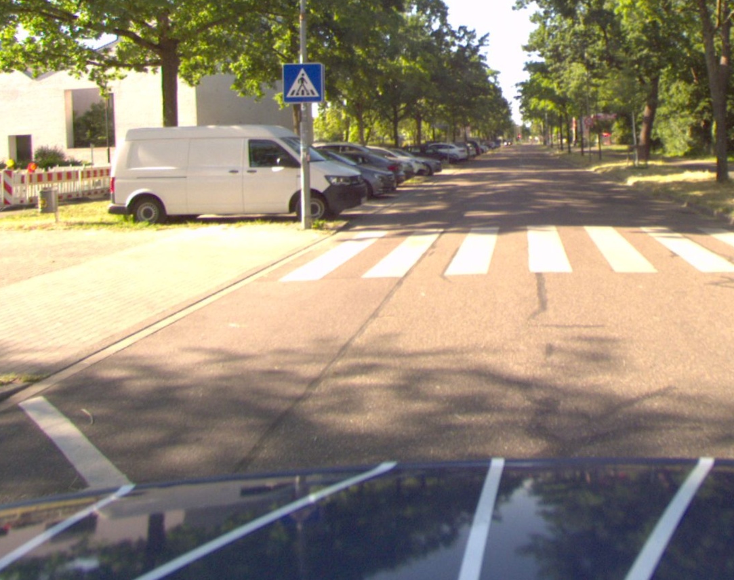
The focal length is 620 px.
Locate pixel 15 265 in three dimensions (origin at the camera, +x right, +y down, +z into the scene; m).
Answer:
(-5.12, -0.51, 10.87)

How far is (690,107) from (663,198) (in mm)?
24933

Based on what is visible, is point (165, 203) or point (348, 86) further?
point (348, 86)

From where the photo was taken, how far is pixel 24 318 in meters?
7.66

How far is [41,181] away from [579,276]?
1883cm

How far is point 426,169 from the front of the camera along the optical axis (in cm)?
2772

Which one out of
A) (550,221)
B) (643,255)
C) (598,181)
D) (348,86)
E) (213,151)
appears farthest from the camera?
(348,86)

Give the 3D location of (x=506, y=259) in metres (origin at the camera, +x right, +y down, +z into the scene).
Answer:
(2.01, -0.39, 8.59)

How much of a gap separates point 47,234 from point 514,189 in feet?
42.2

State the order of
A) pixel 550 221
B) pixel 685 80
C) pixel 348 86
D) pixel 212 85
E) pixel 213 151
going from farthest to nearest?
pixel 212 85, pixel 685 80, pixel 348 86, pixel 213 151, pixel 550 221

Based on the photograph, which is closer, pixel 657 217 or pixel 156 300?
pixel 156 300

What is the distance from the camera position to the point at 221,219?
44.6 ft

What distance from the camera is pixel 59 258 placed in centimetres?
1125

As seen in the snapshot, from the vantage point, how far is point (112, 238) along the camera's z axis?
43.3 ft

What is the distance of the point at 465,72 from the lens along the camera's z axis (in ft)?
198

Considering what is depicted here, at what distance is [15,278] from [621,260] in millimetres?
8390

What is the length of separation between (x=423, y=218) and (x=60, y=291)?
729 centimetres

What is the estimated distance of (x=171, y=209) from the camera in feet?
45.2

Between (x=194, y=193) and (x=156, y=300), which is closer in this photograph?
(x=156, y=300)

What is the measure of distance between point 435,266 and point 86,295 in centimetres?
427

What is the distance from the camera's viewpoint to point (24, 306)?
8.29m

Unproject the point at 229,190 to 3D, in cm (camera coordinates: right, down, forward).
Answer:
(-265, -209, 1334)

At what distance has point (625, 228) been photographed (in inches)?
433
